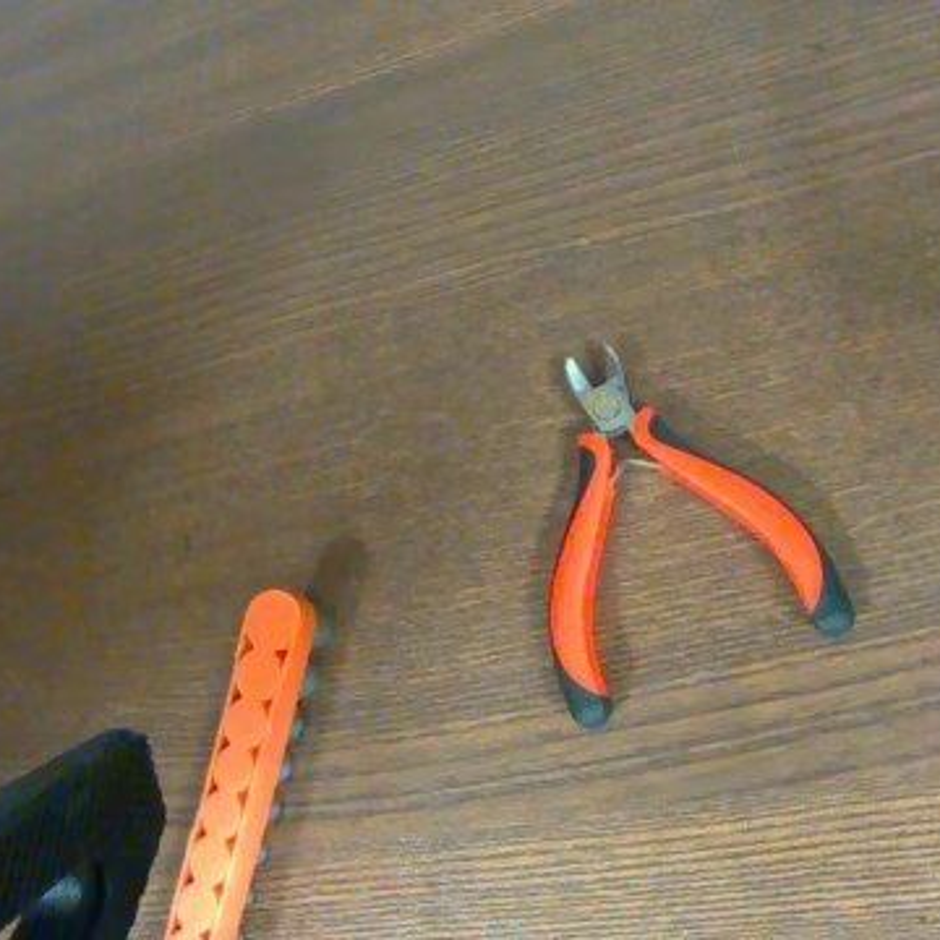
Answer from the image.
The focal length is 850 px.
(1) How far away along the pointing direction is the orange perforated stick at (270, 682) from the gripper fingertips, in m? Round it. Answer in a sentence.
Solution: Ignoring sideways offset, the orange perforated stick at (270, 682) is ahead of the fingertips along the approach axis by 0.12 m.
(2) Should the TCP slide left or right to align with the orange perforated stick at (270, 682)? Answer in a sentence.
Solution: The lateral correction needed for the orange perforated stick at (270, 682) is to the left.
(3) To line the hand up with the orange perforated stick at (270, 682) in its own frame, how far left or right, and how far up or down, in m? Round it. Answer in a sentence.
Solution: To center the orange perforated stick at (270, 682) on the tool axis, the gripper moves 0.09 m left and 0.09 m down.
